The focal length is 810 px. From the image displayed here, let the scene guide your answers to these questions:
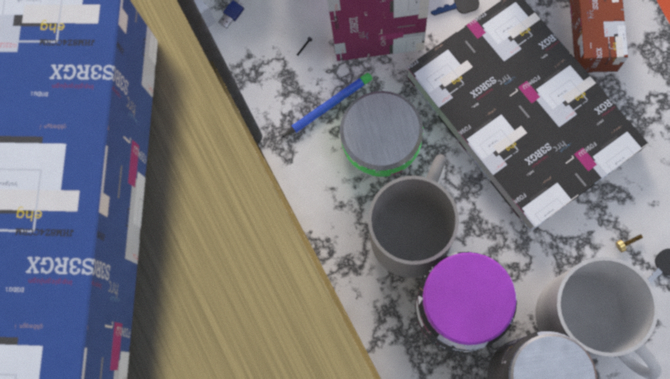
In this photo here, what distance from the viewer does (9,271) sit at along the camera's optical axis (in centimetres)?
32.2

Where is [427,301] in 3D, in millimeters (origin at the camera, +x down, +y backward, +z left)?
(97, -705, -80)

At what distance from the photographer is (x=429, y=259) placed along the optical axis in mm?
728

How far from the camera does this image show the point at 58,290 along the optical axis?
0.319 meters

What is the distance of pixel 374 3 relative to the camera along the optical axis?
0.755m

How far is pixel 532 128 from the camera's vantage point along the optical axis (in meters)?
0.821

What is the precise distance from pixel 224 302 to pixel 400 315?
0.464 meters

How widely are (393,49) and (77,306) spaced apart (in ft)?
1.984

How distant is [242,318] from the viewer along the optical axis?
368mm

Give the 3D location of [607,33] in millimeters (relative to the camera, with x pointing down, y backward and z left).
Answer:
(-159, -825, -278)

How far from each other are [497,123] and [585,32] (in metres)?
0.130

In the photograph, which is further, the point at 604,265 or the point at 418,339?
the point at 418,339

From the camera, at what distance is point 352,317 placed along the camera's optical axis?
0.816m

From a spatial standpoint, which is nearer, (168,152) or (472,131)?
(168,152)

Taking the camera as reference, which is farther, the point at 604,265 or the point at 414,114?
the point at 414,114

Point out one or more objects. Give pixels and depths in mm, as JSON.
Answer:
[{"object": "book", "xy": [525, 110], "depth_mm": 825}, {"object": "mug", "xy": [604, 311], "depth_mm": 797}, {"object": "pen", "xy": [329, 104], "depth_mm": 860}]

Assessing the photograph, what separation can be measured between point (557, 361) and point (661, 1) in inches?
49.26

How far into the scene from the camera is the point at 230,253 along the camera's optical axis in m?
0.376
